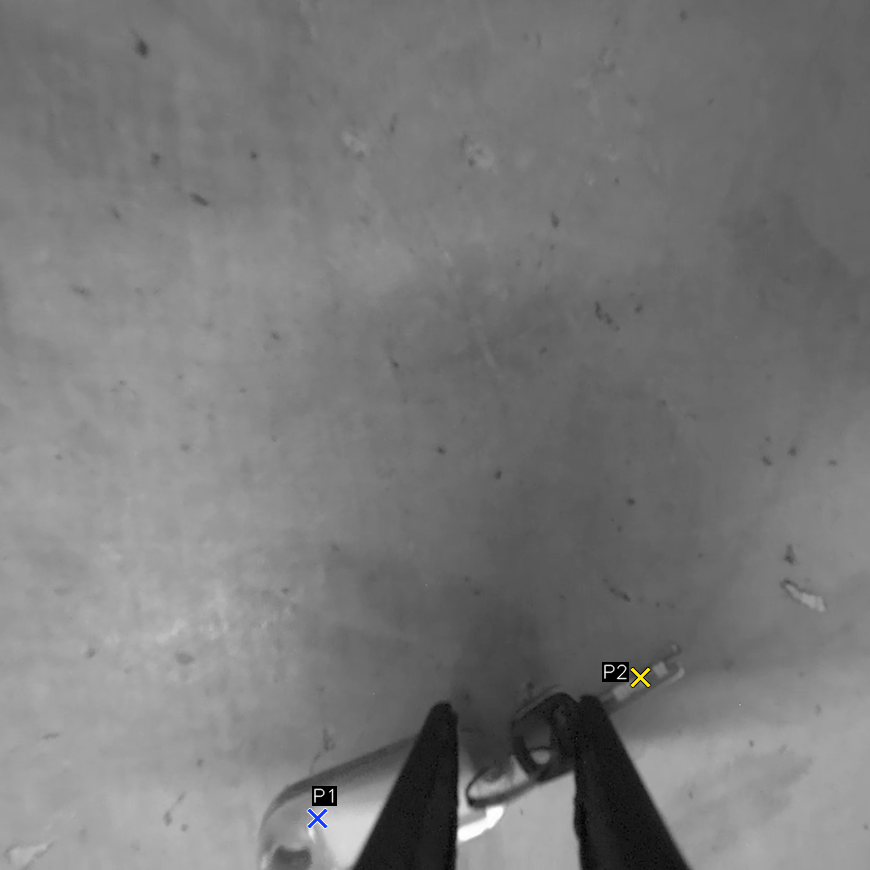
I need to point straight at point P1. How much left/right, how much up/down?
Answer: left: 0.035 m and down: 0.017 m
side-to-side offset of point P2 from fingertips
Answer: right: 0.027 m
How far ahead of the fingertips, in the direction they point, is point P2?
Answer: 0.010 m
